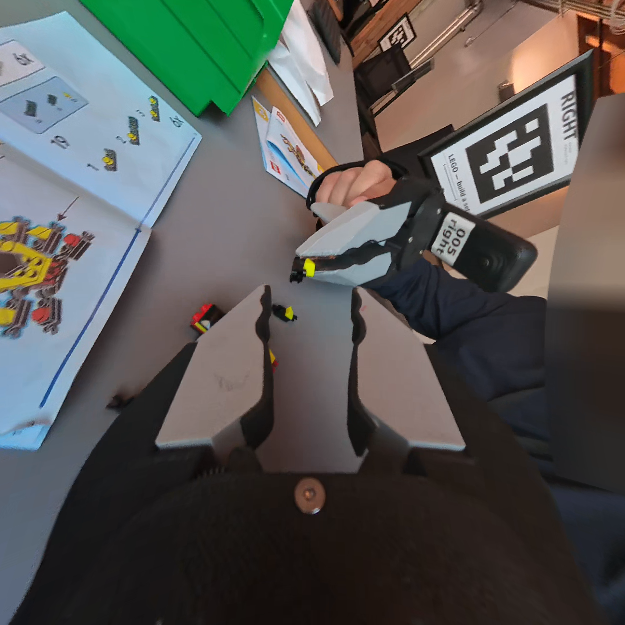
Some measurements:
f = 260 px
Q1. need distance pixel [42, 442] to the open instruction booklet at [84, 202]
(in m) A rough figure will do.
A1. approx. 0.11 m

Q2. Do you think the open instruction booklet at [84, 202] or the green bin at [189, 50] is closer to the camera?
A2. the open instruction booklet

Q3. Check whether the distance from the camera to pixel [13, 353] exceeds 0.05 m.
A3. yes

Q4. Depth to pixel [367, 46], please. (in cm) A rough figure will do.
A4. approx. 268 cm

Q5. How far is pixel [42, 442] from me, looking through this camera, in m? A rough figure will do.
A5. approx. 0.10 m

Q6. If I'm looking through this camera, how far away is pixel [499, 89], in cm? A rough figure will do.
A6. approx. 417 cm

